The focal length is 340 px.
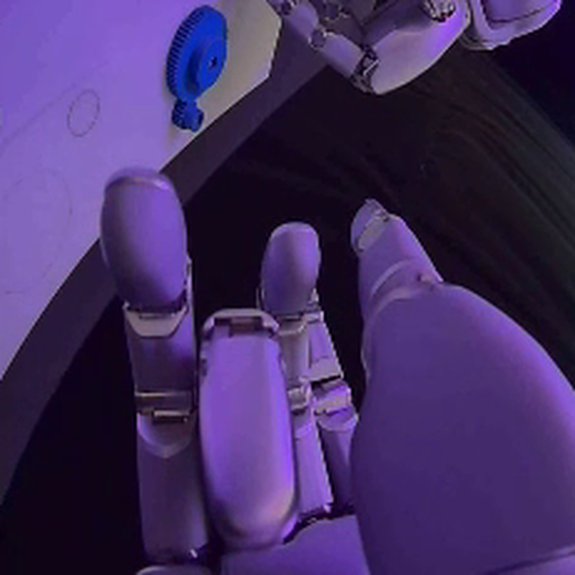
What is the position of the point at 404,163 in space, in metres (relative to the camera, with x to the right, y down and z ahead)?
(0.350, -0.317, 0.969)

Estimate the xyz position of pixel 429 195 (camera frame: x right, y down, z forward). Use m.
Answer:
(0.428, -0.236, 0.953)

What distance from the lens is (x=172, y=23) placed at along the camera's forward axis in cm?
20.8

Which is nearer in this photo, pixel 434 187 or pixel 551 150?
pixel 434 187

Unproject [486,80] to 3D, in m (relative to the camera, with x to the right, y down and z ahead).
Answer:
(1.101, -1.020, 1.592)

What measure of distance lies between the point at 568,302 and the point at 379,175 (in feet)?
2.96

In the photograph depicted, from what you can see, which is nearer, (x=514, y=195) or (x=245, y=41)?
(x=245, y=41)

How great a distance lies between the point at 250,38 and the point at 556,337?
1171mm

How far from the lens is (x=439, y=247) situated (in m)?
0.87

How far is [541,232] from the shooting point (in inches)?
44.31

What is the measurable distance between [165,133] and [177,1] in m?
0.09

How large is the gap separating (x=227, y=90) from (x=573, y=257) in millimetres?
1603

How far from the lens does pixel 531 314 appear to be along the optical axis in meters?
0.89

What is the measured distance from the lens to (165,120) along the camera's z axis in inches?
10.31

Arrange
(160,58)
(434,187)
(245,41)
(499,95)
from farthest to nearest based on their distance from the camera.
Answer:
1. (499,95)
2. (434,187)
3. (245,41)
4. (160,58)

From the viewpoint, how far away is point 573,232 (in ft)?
4.13

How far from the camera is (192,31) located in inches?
8.52

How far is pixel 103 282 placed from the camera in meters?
0.30

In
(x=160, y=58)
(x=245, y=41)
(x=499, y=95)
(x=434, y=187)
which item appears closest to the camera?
(x=160, y=58)

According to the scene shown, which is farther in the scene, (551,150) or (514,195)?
(551,150)

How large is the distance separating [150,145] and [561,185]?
2050 millimetres

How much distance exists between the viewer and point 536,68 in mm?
1773

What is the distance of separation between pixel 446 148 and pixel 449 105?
289 mm
